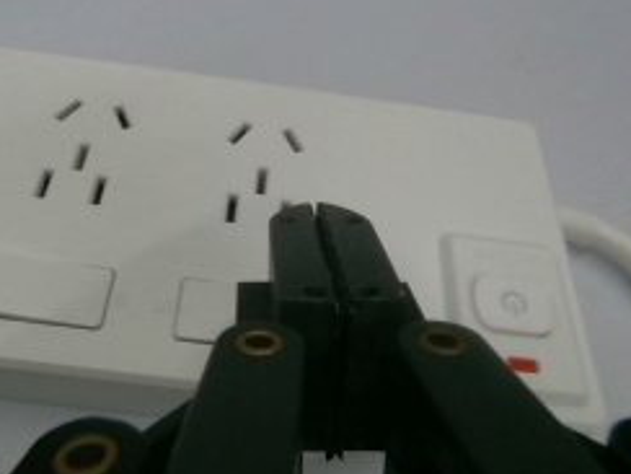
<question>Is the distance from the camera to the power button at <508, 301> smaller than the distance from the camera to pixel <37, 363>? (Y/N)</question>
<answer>N</answer>
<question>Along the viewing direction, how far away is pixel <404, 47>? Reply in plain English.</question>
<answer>Roughly 21.1 cm from the viewpoint.</answer>
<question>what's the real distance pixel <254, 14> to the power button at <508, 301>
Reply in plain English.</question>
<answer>That's roughly 13.8 cm.</answer>
